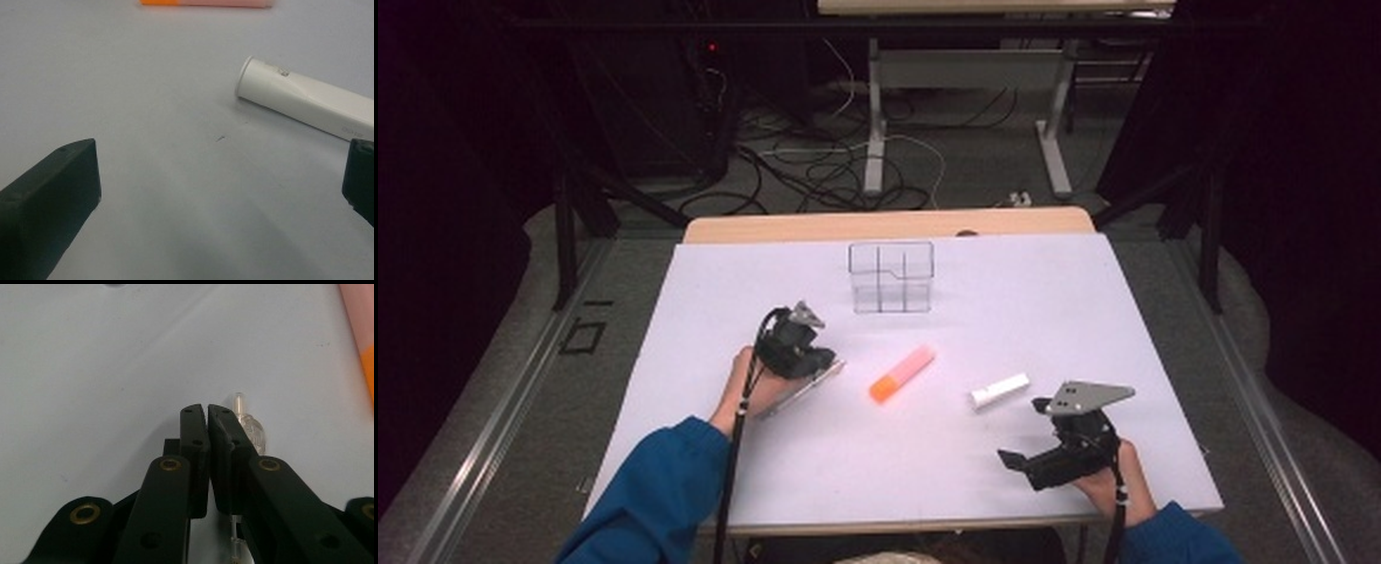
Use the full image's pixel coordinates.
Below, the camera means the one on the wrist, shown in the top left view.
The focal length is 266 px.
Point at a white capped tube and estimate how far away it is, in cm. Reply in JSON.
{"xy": [321, 107], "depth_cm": 14.0}
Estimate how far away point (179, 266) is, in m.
0.121
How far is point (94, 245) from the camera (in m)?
0.128
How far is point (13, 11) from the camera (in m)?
0.242
